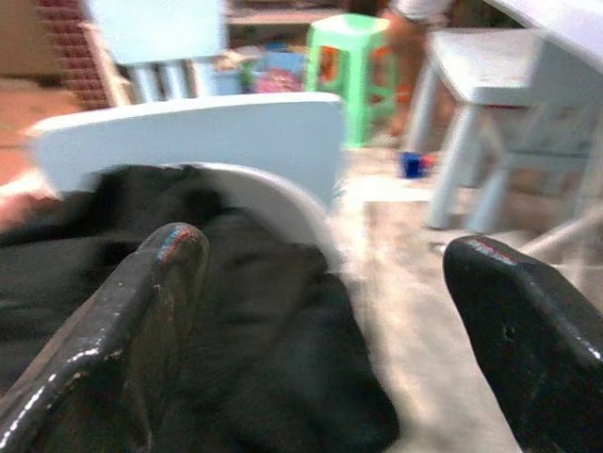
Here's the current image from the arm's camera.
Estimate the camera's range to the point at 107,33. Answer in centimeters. I'd say 101.4 cm.
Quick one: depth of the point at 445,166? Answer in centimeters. 107.3 cm or so.
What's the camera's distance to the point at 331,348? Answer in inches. Somewhere near 9.8 in.
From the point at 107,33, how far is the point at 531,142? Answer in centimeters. Approximately 114.8 cm.
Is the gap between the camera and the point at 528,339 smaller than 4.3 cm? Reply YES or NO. NO
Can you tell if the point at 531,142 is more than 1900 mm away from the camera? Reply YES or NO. NO
